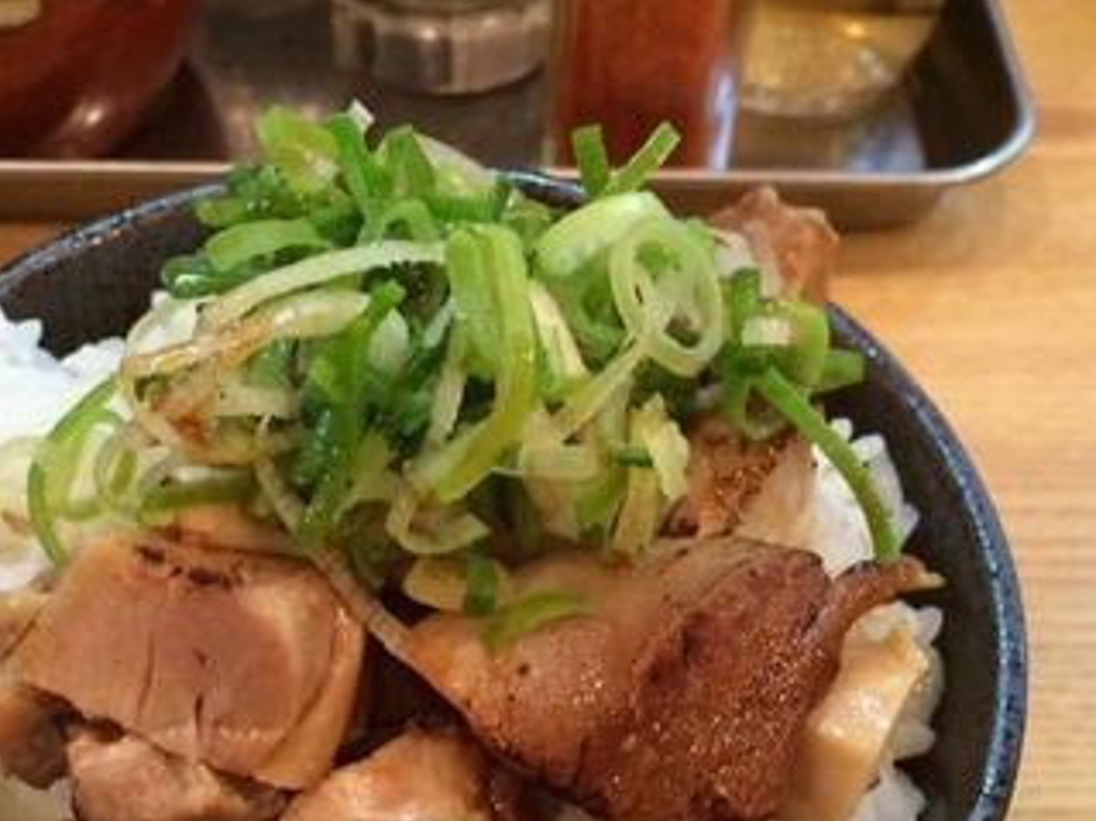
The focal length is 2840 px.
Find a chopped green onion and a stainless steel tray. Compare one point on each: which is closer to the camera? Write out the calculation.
Chopped green onion: pixel (836, 458), depth: about 30.2 cm
Stainless steel tray: pixel (293, 70), depth: about 45.0 cm
Compare the depths: 30.2 < 45.0
Answer: chopped green onion
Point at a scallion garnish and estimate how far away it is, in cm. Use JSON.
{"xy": [441, 365], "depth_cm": 28.9}
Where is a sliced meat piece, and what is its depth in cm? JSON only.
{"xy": [664, 681], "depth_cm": 27.8}
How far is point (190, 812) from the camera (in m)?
0.276
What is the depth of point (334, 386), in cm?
28.8
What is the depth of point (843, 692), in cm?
28.5
